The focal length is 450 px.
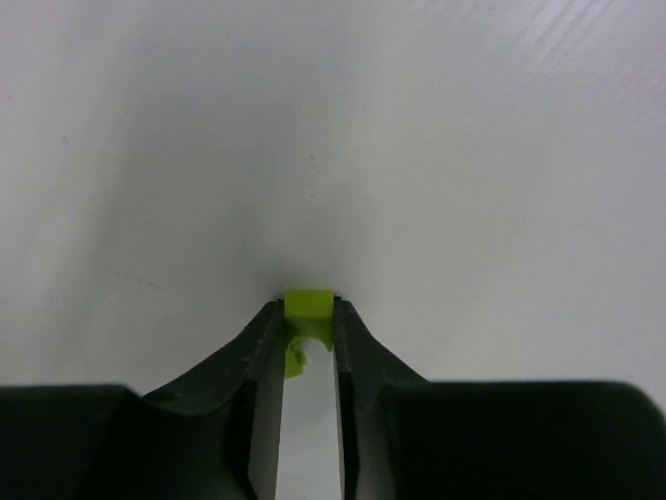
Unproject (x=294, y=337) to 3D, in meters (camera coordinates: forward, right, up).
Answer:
(0.143, -0.013, -0.028)

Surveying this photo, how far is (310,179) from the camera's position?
0.124 meters

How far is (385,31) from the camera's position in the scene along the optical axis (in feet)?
0.346

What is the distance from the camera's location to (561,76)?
114 millimetres

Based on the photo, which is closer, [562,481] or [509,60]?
[562,481]

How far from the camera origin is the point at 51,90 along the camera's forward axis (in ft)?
0.350

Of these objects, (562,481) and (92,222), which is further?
(92,222)

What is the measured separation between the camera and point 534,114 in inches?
4.68

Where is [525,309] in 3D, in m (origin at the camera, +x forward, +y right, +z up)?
(0.156, 0.067, -0.021)

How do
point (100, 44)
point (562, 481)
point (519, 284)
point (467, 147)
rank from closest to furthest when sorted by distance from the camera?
point (562, 481) < point (100, 44) < point (467, 147) < point (519, 284)

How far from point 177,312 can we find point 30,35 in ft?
0.277

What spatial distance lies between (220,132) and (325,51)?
0.033 metres

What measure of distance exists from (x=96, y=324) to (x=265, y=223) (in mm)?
69

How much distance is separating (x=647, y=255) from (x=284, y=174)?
0.400 ft

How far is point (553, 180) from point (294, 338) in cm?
9.2

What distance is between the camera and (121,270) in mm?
135

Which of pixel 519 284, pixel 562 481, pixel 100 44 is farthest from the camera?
pixel 519 284

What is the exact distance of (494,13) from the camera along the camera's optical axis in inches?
4.13

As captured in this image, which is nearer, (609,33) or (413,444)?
(413,444)

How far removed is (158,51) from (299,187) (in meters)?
0.048

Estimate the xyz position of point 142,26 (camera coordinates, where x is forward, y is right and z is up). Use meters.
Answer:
(0.101, -0.043, 0.051)

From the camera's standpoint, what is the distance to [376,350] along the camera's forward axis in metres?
0.099

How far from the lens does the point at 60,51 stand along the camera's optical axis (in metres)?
0.102
